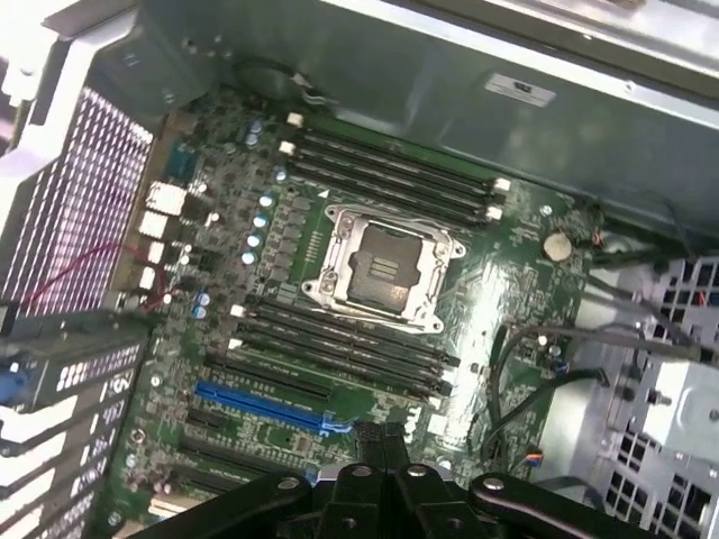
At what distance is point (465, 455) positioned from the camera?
0.311 meters

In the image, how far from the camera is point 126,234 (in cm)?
27.3

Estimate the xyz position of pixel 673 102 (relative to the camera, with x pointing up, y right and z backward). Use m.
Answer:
(0.067, 0.123, -0.170)

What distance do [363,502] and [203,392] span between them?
0.775ft

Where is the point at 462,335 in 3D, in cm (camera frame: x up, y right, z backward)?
(-4.3, 7.3, -31.3)

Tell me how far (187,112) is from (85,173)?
0.090m

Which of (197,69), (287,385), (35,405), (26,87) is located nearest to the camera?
(26,87)

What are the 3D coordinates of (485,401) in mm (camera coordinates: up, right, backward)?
(-90, 90, -312)

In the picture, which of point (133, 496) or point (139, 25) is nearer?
point (139, 25)

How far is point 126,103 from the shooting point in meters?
0.230

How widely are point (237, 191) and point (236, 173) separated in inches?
0.50

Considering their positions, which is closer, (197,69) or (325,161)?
(197,69)

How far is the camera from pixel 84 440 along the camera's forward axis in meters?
0.260

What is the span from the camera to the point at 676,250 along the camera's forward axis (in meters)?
0.325

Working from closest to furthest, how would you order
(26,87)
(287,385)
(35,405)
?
1. (26,87)
2. (35,405)
3. (287,385)

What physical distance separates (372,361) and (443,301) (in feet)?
0.213

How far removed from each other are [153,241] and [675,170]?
12.17 inches

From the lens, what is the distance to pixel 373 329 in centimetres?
30.9

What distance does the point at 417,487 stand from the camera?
10.0 centimetres

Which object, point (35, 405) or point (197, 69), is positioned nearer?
point (35, 405)

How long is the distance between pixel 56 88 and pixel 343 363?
221 millimetres

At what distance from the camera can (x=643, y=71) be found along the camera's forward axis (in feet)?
0.554

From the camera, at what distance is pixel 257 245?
30.9 cm
